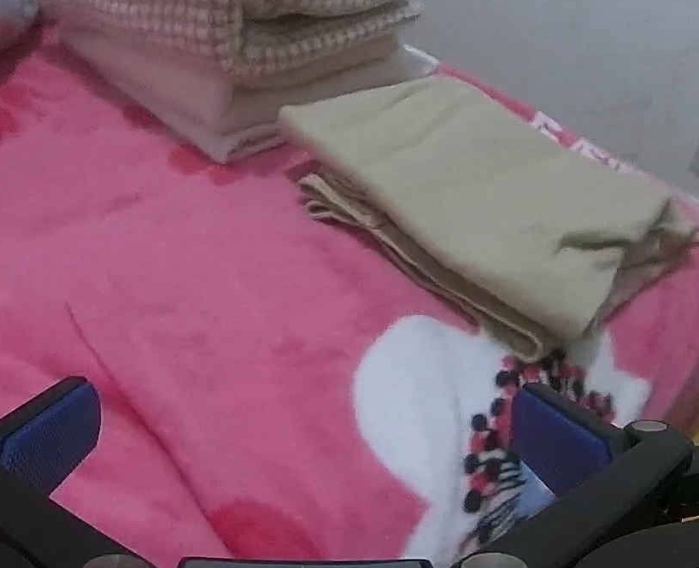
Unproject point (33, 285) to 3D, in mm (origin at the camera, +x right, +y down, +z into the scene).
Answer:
(-174, 3, 323)

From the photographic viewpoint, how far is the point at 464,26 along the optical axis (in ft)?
4.824

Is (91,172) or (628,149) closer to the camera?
(91,172)

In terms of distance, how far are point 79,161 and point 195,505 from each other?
0.275 meters

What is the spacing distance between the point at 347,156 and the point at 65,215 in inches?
7.41

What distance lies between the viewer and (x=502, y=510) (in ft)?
1.013

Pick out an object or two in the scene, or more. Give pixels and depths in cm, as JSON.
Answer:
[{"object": "folded beige garment", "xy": [483, 204], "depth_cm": 41.3}, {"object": "bed", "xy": [98, 272], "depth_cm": 34.8}]

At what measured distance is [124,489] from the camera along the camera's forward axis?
253 millimetres

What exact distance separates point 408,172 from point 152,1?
0.222m

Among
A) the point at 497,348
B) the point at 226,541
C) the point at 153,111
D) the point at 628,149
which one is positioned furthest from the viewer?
the point at 628,149

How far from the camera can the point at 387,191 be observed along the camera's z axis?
1.310 ft

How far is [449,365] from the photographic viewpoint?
1.160 ft

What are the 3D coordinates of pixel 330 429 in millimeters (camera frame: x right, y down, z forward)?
(-9, 72, 310)

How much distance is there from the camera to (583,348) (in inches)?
15.25

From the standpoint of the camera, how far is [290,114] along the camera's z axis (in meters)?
0.440

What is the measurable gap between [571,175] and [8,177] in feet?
1.353

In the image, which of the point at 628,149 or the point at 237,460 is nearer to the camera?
the point at 237,460

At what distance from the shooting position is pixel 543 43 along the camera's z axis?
134.7 cm
